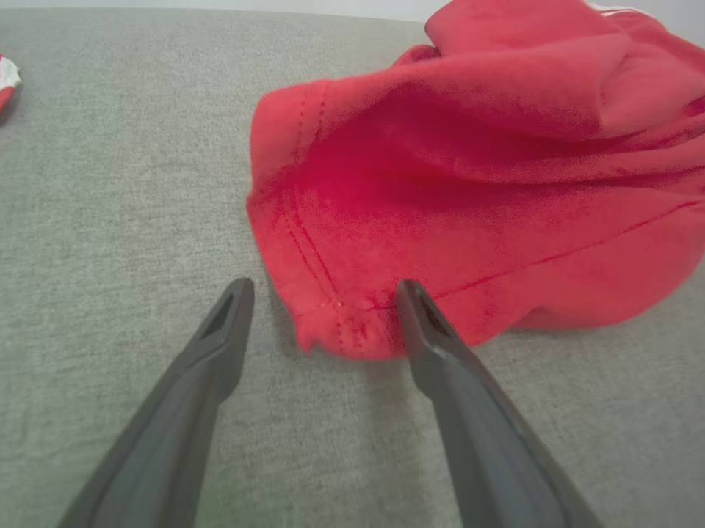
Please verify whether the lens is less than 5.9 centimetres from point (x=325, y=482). nope
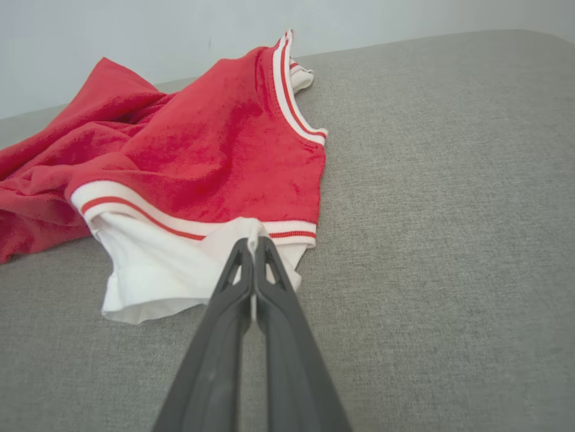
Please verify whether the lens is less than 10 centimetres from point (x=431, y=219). nope
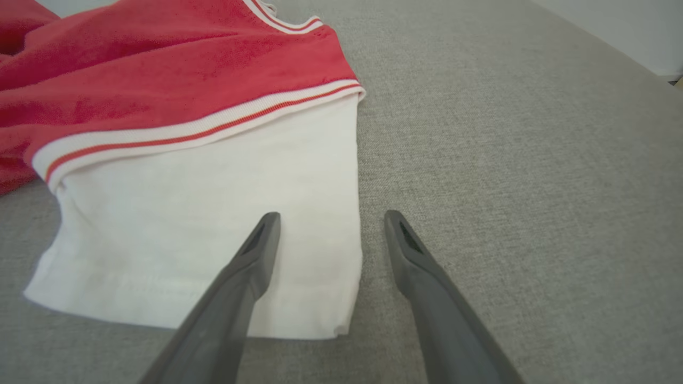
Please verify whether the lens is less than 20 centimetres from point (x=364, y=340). yep
